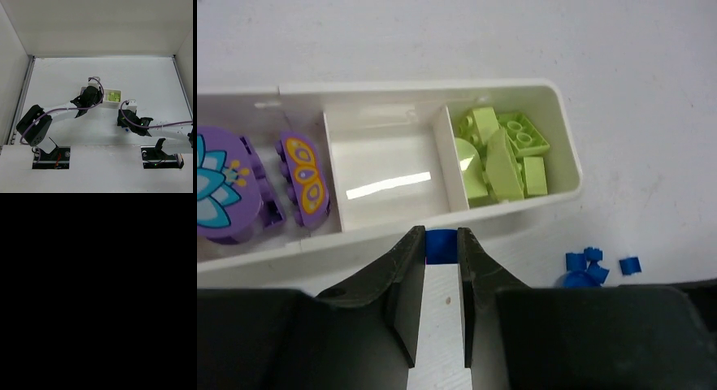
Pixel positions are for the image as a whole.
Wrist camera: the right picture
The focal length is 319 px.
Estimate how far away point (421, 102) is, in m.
0.227
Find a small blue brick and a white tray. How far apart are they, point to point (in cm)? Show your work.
Small blue brick: at (439, 242), depth ~ 14.1 cm
White tray: at (538, 202), depth ~ 22.4 cm
Gap in the image plane ~ 6.7 cm
Depth gap = 22.4 - 14.1 = 8.3 cm
Distance = sqrt(gap in the image plane**2 + depth gap**2) = sqrt(6.7**2 + 8.3**2) = 10.7 cm
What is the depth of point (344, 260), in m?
0.233
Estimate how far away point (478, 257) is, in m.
0.105
